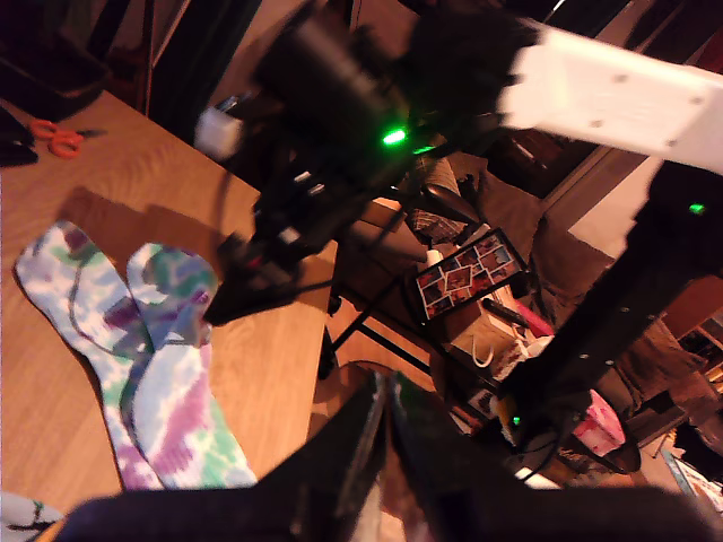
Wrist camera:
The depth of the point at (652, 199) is 44.0 centimetres.
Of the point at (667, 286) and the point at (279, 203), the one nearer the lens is the point at (279, 203).
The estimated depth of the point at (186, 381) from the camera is 41.4 centimetres.
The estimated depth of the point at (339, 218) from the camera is 35.4 centimetres.
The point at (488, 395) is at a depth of 165.0 centimetres.
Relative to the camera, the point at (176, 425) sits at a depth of 39.3 centimetres.
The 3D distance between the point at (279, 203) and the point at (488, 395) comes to 144.2 centimetres.
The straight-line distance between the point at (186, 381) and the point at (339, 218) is 18.7 centimetres.
